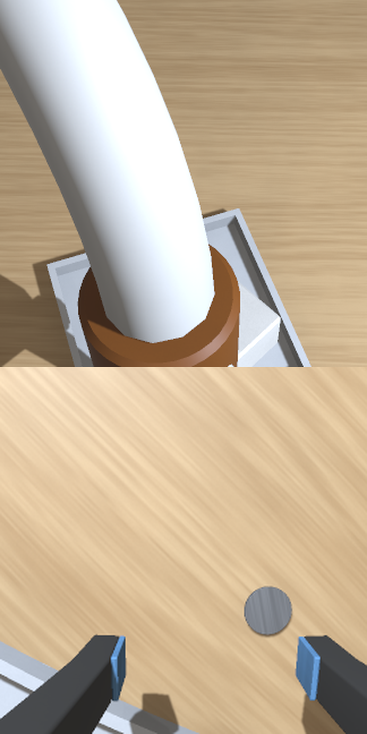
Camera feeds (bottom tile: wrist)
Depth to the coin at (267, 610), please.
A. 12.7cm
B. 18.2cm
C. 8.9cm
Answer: B
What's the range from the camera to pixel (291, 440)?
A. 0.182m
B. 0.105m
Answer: A
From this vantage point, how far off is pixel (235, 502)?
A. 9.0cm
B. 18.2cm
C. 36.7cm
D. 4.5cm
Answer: B
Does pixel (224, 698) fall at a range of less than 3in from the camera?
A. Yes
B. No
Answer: B
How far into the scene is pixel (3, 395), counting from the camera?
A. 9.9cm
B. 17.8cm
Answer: B
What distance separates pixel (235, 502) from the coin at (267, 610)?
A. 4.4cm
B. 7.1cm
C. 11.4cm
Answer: A
